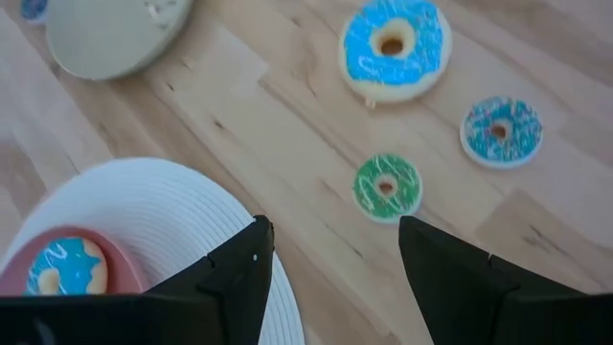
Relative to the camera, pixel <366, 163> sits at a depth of 0.226m.
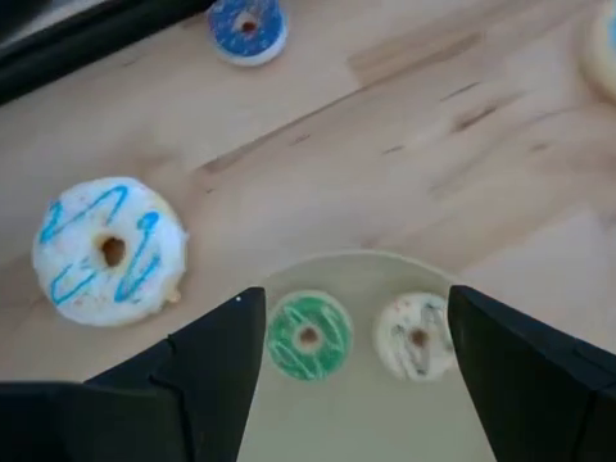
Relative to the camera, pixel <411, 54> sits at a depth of 0.268m.
